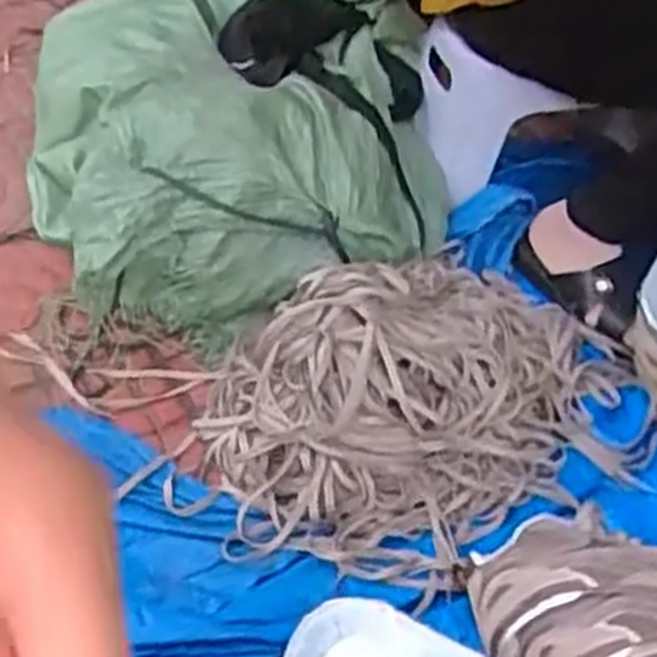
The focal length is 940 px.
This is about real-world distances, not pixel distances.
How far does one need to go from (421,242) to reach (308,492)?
1.140ft

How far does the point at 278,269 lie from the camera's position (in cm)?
103.1

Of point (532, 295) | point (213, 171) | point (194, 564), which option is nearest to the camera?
point (194, 564)

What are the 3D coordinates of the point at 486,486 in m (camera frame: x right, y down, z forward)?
(0.147, 0.147, 0.916)

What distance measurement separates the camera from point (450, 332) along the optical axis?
936 millimetres

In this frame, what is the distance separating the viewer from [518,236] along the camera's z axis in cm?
115.5

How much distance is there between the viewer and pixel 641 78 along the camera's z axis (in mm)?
1037

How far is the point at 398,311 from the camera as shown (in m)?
0.919

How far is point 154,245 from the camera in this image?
100.5 cm

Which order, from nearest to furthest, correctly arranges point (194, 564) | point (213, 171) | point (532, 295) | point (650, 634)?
point (650, 634), point (194, 564), point (213, 171), point (532, 295)

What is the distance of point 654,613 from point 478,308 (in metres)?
0.362

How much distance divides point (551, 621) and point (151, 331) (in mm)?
555

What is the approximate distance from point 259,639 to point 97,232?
0.440 meters

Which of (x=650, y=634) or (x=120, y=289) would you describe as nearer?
(x=650, y=634)

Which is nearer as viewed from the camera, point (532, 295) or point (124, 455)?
point (124, 455)

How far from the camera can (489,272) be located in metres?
1.111

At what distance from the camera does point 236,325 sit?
1066 mm

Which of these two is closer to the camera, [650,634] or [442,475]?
[650,634]

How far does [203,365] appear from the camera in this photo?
3.505 ft

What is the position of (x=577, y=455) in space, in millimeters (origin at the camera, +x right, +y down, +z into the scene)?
(241, 122, 955)

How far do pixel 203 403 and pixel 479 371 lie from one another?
303 millimetres

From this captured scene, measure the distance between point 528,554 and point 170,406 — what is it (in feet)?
1.411

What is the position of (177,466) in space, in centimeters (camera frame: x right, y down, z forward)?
(-15.2, 13.7, 94.3)
